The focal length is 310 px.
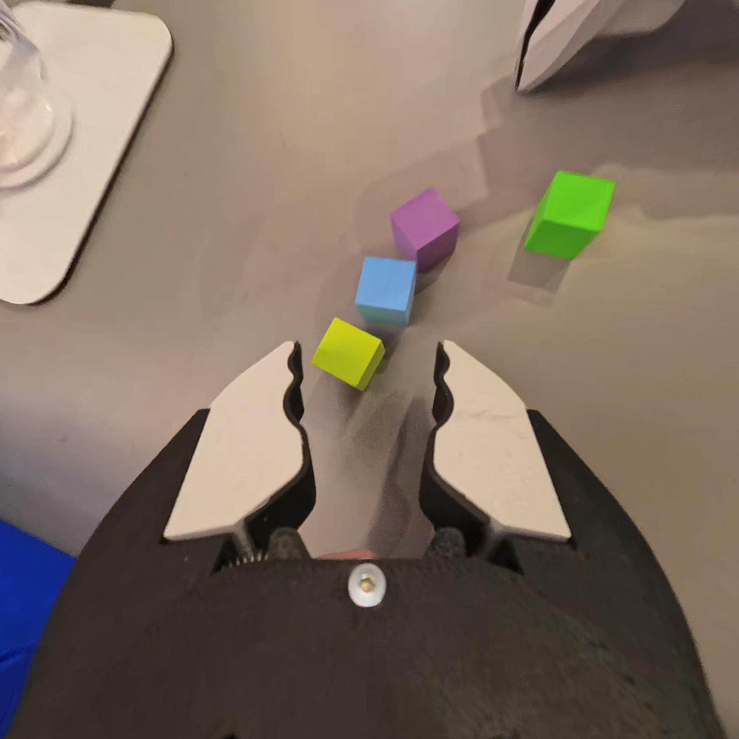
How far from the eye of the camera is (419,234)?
0.488 ft

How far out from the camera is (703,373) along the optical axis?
0.145m

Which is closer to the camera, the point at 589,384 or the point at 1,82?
the point at 589,384

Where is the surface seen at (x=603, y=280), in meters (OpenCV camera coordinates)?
(0.119, -0.045, 0.158)

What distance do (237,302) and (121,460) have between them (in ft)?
0.373

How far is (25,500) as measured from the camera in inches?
7.30

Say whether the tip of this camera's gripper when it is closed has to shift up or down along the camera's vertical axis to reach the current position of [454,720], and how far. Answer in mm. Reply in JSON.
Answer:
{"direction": "down", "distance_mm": 53}

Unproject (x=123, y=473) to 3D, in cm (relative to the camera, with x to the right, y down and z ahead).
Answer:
(-14.2, 6.0, 17.9)

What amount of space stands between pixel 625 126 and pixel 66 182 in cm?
35.0

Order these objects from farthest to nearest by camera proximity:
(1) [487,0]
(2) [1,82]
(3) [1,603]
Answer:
(2) [1,82], (1) [487,0], (3) [1,603]

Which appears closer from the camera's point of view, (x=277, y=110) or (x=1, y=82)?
(x=277, y=110)

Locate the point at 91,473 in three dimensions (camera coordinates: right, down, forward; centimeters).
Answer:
(-16.3, 6.1, 18.2)

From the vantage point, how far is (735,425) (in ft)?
0.460

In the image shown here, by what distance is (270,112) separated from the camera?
20.4 centimetres

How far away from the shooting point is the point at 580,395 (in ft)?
0.497

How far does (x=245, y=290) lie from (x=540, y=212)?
16.4 cm

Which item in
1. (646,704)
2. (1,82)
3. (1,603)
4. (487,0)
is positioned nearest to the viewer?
(646,704)

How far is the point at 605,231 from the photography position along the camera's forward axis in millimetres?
162

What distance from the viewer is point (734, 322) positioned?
147mm

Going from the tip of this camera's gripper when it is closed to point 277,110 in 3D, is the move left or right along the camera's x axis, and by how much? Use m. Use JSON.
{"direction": "left", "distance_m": 0.060}

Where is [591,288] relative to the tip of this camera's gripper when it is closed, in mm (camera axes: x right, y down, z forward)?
(113, -31, 16)

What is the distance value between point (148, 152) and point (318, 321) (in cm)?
17.6

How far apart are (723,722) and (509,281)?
20.5cm

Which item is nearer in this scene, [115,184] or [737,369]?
[737,369]

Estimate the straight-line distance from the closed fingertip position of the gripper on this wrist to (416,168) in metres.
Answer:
0.119

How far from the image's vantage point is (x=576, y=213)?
0.139m

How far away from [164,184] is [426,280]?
187 millimetres
